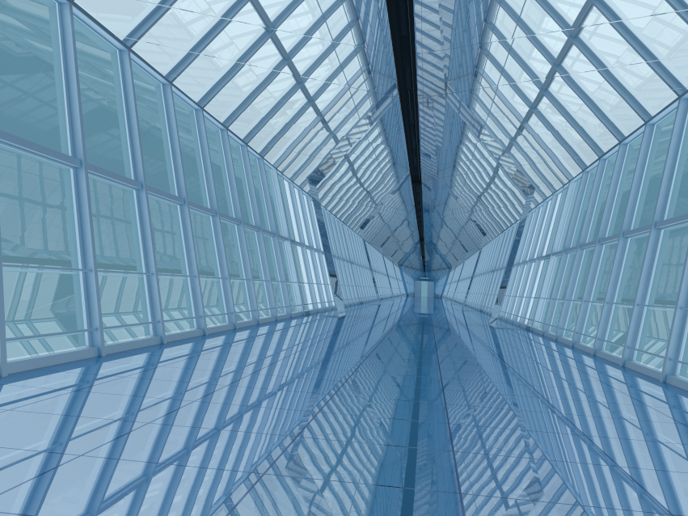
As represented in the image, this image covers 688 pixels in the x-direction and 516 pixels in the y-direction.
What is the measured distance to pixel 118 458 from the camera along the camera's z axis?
13.7 feet

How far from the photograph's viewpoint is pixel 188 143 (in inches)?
1295

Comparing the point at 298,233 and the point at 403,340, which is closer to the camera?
the point at 403,340

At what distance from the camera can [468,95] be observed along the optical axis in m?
9.85

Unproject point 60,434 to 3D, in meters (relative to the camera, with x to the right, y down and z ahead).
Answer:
(-1.71, 1.01, 4.61)

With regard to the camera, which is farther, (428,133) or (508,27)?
(428,133)

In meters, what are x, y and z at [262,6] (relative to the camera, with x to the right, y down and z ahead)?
(-0.92, -2.71, 7.21)

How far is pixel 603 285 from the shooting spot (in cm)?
2738

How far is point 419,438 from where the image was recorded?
520 centimetres

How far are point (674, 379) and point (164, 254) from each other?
2340 centimetres

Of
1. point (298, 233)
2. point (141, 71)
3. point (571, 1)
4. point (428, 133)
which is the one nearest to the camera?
point (571, 1)

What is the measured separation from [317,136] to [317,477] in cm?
1123

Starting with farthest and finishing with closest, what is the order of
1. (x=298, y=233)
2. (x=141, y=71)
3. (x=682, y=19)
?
(x=141, y=71) > (x=298, y=233) > (x=682, y=19)

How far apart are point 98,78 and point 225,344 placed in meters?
30.1

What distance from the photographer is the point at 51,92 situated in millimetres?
37431

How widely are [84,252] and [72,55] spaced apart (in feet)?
8.61

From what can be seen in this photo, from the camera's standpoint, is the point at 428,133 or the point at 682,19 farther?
the point at 428,133

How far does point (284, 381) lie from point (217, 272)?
73.2ft

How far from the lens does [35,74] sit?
126 ft

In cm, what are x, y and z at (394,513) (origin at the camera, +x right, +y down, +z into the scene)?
(23, 109, 354)

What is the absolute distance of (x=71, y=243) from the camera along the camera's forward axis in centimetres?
3323

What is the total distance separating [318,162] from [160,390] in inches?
500

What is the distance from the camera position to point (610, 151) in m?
16.7
